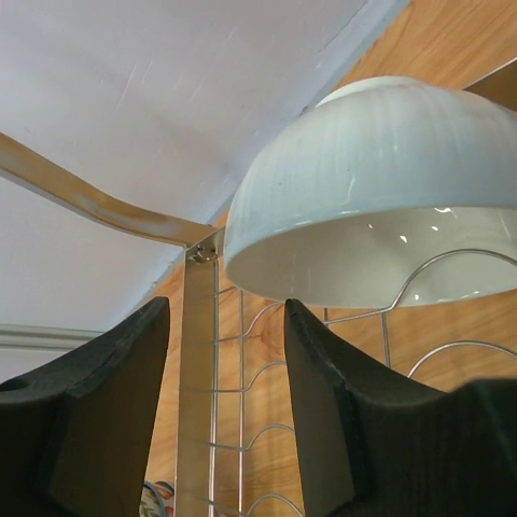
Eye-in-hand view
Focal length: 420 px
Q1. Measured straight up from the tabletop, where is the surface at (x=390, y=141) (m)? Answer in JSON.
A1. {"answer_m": 0.14}

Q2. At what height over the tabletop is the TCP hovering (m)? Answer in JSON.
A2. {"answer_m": 0.14}

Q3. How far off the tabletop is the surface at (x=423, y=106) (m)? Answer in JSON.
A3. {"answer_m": 0.13}

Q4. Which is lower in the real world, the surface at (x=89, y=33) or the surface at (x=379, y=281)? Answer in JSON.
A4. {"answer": "surface at (x=379, y=281)"}

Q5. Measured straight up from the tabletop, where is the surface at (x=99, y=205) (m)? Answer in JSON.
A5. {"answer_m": 0.16}

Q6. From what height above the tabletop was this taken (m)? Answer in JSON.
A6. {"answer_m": 0.22}

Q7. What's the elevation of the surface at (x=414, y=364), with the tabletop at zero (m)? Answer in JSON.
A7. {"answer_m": 0.00}

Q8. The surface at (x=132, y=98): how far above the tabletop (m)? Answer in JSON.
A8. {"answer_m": 0.13}

